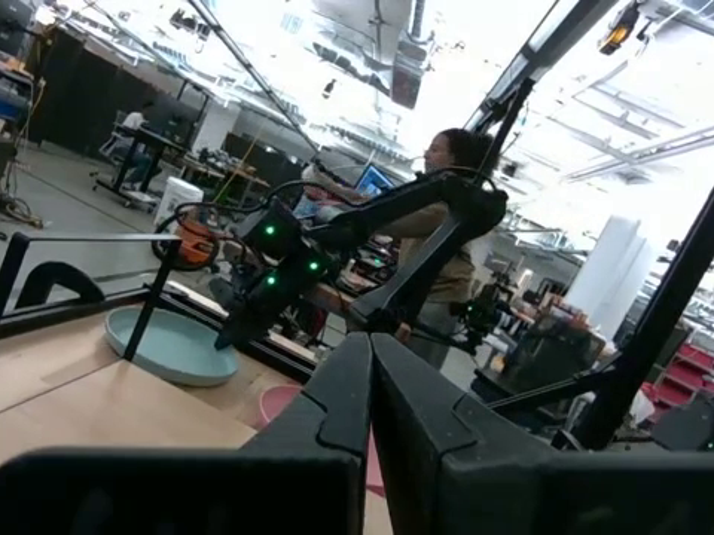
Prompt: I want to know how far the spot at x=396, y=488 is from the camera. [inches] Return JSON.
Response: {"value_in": 3.1}

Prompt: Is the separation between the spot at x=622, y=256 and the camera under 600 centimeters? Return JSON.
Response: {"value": true}

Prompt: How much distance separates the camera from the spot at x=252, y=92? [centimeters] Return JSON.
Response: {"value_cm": 487.1}

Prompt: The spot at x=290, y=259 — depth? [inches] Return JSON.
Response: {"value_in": 26.8}

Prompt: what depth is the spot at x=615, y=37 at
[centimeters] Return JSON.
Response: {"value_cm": 270.2}

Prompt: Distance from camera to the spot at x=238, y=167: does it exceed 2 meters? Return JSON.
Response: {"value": true}

